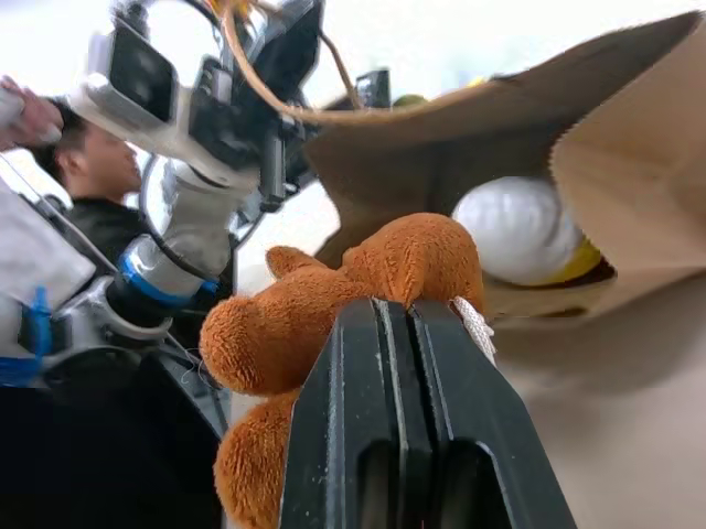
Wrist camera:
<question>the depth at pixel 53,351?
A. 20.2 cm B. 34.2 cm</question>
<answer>B</answer>
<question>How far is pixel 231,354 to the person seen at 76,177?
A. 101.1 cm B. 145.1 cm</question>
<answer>A</answer>
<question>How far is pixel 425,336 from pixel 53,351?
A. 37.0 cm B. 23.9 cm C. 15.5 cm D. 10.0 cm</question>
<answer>A</answer>
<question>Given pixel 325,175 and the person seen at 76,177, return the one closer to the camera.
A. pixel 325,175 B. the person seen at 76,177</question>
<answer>A</answer>
